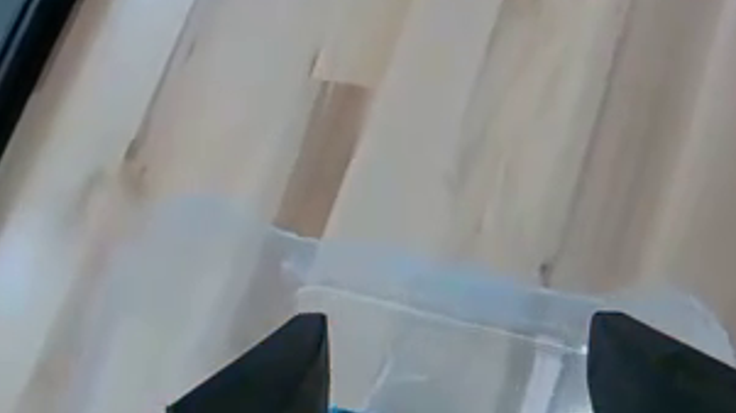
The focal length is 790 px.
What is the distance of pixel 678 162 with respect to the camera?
0.273 m

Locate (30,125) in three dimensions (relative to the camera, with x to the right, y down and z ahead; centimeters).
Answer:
(-18.9, -4.5, 44.7)

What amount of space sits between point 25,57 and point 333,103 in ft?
0.689

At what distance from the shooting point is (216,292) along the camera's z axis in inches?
13.59

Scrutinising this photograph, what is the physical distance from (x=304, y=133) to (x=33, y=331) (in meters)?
0.169

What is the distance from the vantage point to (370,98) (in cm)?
34.4

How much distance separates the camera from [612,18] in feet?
0.998

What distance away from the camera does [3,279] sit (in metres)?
0.412

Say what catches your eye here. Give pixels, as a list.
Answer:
- clear tray (548, 340)

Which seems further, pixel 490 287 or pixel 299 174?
pixel 299 174

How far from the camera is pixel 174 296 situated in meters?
0.355

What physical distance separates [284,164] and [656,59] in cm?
16.0

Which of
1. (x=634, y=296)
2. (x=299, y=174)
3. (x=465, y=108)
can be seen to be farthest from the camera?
(x=299, y=174)

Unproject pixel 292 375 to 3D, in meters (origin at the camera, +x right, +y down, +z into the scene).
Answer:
(-0.008, 0.018, 0.085)

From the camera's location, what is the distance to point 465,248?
299mm

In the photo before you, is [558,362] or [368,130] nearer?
[558,362]

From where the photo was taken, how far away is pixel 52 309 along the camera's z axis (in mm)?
389

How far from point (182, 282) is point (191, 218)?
3.0cm
